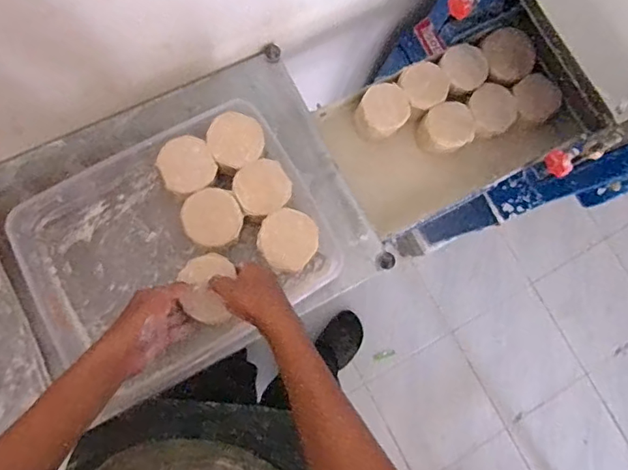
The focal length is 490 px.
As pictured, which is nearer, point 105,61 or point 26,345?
point 105,61

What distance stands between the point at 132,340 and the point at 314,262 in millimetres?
284

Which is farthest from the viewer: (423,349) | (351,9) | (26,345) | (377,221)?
(423,349)

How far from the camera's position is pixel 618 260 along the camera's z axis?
1615mm

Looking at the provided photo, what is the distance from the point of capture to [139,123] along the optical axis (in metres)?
0.726

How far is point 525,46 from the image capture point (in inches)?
31.91

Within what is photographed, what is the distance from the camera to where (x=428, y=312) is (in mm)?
1537

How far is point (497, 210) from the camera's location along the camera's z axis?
0.909m

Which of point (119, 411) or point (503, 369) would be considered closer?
point (119, 411)

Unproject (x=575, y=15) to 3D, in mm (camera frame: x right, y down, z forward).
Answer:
(303, -256, 552)

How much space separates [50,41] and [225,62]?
268 mm

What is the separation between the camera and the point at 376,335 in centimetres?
151.8

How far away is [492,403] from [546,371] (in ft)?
0.643

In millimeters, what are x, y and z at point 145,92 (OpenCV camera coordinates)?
(-250, -212, 706)

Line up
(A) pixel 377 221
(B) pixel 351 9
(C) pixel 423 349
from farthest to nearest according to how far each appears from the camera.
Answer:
1. (C) pixel 423 349
2. (A) pixel 377 221
3. (B) pixel 351 9

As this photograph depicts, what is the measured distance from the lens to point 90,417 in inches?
19.08

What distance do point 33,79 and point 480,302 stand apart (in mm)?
1344

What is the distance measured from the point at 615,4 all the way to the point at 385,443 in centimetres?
129.7

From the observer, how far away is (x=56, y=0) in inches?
17.79

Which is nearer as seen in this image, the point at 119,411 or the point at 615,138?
the point at 615,138

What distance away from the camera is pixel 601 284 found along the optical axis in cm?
157.2

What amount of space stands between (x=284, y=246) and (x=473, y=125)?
36.7cm

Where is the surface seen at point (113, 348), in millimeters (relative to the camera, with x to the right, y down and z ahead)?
(-198, 110, 498)
